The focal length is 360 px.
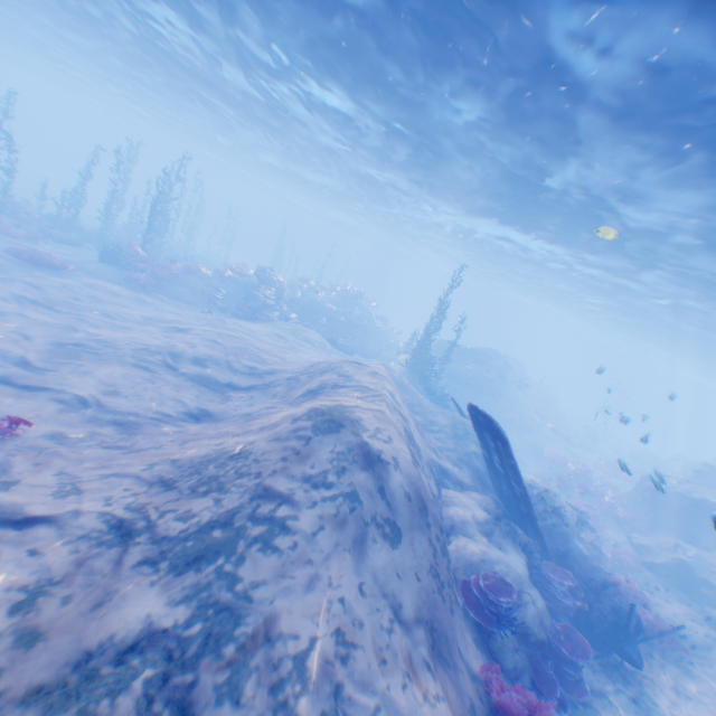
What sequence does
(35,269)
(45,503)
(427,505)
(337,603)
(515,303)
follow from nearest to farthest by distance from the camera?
(337,603)
(45,503)
(427,505)
(35,269)
(515,303)

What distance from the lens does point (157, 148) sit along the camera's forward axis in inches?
2938

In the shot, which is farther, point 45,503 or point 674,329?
point 674,329

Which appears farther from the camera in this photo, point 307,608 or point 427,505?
point 427,505

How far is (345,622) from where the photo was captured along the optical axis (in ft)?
13.8

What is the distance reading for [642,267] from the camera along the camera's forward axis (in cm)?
2061

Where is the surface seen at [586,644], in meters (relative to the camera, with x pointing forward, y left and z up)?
(7.98, -5.10, -6.40)

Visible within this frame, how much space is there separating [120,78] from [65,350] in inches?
1322

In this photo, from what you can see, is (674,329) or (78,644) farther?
(674,329)

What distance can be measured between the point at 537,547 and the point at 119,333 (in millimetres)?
15776

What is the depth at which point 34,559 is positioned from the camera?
397cm

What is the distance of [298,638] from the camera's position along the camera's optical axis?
151 inches

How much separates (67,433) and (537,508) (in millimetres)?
14010

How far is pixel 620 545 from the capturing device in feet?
58.0

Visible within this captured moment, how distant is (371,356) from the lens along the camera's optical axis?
28703 mm

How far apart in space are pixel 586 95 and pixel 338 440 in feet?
37.8

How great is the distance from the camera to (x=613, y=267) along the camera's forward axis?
898 inches

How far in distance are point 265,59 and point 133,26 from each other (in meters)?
9.05

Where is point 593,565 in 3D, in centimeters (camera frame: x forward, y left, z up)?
(1073, -706, -622)

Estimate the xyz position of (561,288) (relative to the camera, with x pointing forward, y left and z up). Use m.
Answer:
(35.53, -20.15, 6.94)

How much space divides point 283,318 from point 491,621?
19786 mm

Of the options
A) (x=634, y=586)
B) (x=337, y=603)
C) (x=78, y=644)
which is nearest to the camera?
(x=78, y=644)

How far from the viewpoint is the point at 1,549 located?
13.1ft
